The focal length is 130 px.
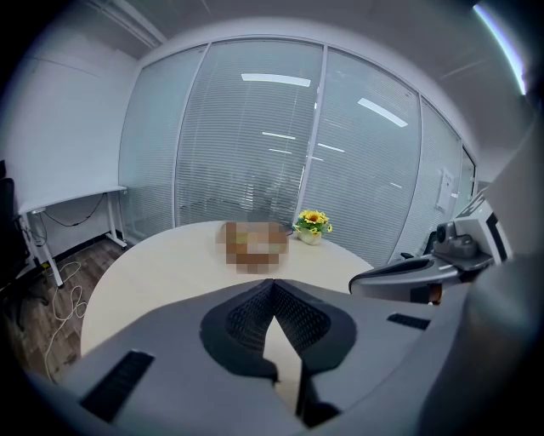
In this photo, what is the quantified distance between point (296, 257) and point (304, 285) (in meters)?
0.433

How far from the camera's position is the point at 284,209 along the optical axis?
979 millimetres

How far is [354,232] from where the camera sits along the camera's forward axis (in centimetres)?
96.6

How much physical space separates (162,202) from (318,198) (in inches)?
54.73

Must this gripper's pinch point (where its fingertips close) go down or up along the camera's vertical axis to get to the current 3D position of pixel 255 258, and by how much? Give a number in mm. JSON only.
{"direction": "down", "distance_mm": 61}

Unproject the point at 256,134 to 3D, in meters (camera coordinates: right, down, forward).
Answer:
(-0.115, -0.616, 0.843)

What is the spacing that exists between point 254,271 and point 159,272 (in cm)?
28.2

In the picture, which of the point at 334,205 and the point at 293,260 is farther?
the point at 334,205

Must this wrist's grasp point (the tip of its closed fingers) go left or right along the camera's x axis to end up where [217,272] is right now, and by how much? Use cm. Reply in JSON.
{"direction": "left", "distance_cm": 16.8}

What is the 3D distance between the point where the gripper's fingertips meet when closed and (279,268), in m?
0.335

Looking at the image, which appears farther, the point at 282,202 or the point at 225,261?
the point at 282,202

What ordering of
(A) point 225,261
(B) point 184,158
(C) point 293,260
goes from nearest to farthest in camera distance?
(A) point 225,261
(C) point 293,260
(B) point 184,158

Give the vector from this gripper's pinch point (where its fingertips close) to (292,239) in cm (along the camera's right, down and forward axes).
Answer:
(10.4, 6.4, 57.2)

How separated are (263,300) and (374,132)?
4.209ft

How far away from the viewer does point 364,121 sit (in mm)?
731

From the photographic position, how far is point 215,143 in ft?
2.861

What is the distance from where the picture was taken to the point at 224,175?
0.937m

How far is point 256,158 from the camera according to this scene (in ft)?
2.925

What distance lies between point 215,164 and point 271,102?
2.106 feet

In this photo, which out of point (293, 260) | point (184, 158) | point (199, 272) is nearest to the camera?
point (199, 272)

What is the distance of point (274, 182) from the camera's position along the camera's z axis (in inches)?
36.63

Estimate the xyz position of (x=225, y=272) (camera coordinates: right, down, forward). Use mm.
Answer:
(-138, 161, 354)

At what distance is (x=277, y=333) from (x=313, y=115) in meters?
1.174

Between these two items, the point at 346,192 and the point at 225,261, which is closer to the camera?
the point at 225,261

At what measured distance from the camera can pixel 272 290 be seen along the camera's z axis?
99 millimetres

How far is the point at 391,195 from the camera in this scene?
0.858 metres

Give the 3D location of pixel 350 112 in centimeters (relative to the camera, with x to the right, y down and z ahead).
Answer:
(60.0, -80.4, 72.6)
